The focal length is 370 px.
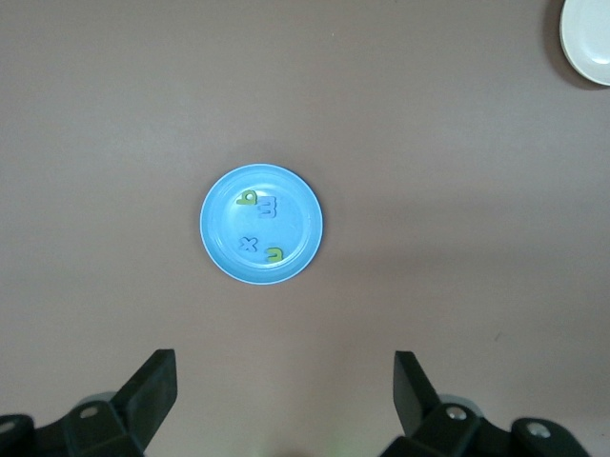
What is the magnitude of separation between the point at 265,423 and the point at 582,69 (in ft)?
2.674

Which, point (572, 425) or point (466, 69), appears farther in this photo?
point (572, 425)

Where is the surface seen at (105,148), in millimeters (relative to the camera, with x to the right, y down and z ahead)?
(-331, -138, 599)

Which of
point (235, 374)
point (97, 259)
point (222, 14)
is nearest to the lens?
point (222, 14)

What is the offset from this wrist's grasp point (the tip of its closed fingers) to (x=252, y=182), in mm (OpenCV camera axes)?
(-82, -145, 444)

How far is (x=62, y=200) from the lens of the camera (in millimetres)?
610

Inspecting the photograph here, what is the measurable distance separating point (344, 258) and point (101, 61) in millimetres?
504

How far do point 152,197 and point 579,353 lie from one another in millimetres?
823

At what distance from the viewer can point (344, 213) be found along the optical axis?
24.73 inches

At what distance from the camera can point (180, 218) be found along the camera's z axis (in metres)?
0.621

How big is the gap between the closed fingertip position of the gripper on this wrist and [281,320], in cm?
50.2

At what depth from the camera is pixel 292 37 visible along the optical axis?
22.83 inches

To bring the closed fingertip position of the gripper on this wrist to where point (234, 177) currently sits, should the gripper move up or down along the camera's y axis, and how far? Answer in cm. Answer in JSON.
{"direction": "up", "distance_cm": 15.2}

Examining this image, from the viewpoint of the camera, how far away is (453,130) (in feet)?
2.005

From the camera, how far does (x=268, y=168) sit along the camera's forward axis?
58.9cm

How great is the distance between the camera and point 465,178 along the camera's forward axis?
2.049 feet

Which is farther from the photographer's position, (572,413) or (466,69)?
(572,413)

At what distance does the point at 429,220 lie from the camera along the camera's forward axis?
635mm

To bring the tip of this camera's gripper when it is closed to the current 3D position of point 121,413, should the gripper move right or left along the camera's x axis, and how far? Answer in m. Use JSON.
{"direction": "left", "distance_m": 0.046}

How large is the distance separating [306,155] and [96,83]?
352 millimetres

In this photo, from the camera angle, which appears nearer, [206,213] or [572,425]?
[206,213]

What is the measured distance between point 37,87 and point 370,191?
0.559 metres

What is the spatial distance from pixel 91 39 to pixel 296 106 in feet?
1.097

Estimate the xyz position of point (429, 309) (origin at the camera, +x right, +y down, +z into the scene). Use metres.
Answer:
(0.218, 0.139, 0.662)

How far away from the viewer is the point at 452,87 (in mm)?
600

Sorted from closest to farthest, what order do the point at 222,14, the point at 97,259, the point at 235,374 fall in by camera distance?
the point at 222,14 → the point at 97,259 → the point at 235,374

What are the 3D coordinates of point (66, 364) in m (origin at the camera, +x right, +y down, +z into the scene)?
(-0.435, 0.237, 0.658)
